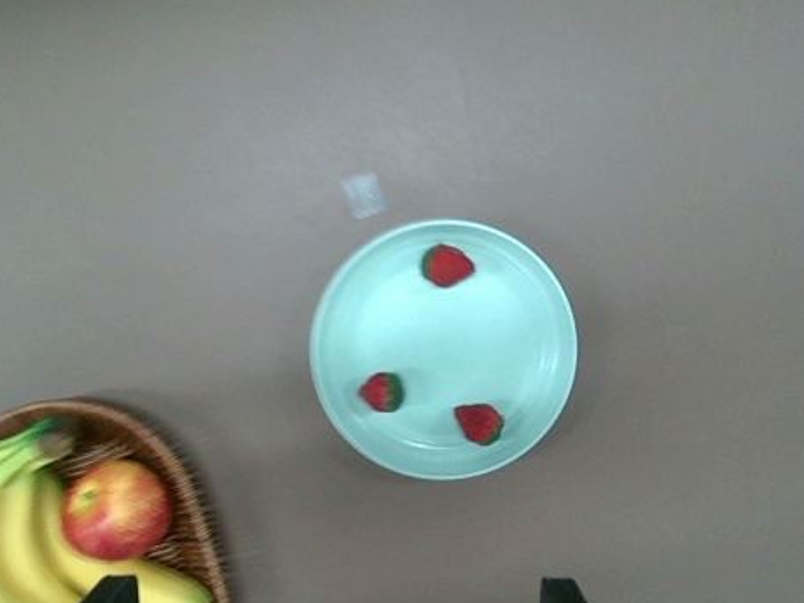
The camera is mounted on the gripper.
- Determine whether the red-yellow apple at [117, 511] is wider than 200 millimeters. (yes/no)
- No.
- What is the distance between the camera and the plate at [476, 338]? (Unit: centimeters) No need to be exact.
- 52 centimeters.
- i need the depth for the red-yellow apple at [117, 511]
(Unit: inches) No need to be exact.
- 19 inches.
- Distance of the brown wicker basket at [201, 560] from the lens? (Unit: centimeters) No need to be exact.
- 54 centimeters.
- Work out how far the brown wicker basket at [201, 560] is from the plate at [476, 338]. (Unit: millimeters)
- 283 millimeters.
